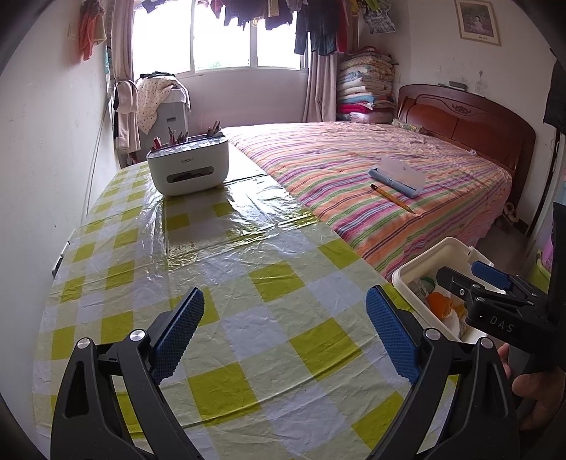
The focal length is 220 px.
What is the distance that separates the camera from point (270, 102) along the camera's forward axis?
2453mm

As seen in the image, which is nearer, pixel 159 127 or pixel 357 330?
pixel 357 330

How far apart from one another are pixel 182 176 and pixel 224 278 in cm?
29.5

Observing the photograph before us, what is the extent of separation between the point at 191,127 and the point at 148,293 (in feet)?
8.33

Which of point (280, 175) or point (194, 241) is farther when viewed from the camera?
point (280, 175)

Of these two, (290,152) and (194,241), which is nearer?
(194,241)

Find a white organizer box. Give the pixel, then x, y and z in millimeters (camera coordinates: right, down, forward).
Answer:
[188, 166], at (-212, -145, 436)

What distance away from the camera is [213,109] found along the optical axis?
2.21m

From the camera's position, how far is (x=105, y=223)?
0.40m

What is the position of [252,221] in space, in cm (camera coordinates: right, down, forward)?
(-5.8, -2.0, 39.7)

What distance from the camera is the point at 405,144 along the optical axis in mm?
1102

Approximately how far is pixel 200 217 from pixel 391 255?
0.37 m

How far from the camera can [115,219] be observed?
0.41 m

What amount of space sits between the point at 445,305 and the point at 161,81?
90.71 inches

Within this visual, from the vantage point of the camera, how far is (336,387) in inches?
6.37

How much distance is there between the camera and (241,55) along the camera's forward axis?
2.00 m

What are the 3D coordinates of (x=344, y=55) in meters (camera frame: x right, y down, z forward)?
(0.830, -2.429, 2.172)

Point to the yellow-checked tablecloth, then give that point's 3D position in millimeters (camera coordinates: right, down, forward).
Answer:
(226,269), at (-80, 52, 294)

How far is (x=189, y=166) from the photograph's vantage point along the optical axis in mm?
437
